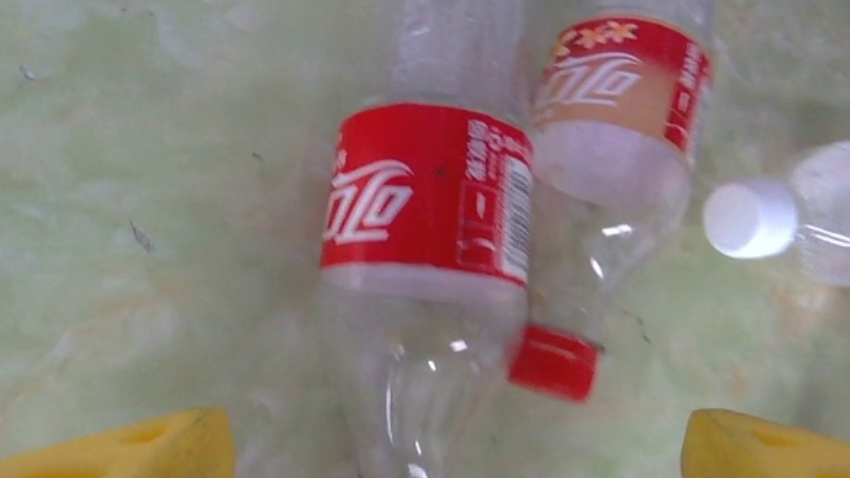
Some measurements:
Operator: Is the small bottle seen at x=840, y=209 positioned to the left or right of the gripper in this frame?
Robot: Right
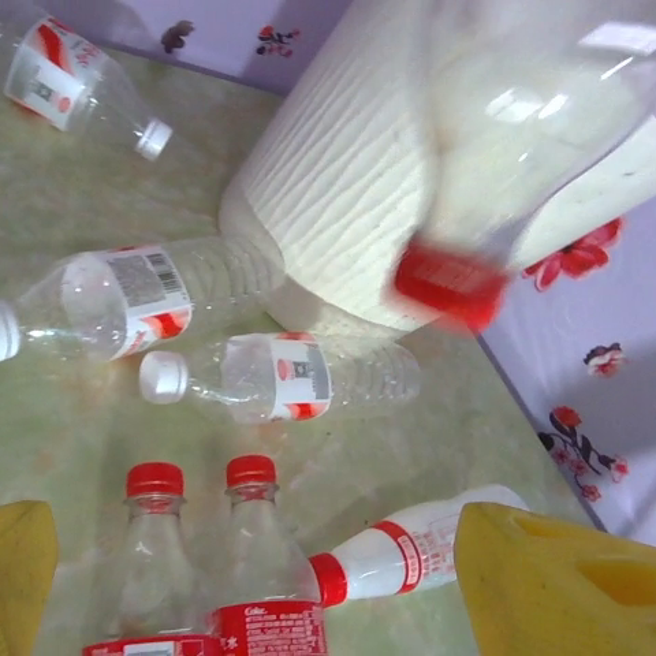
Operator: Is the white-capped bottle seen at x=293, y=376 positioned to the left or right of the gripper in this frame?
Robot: Right
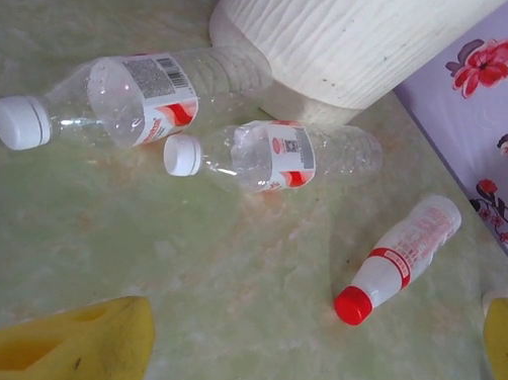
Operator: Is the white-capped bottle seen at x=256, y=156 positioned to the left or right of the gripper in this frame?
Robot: Left
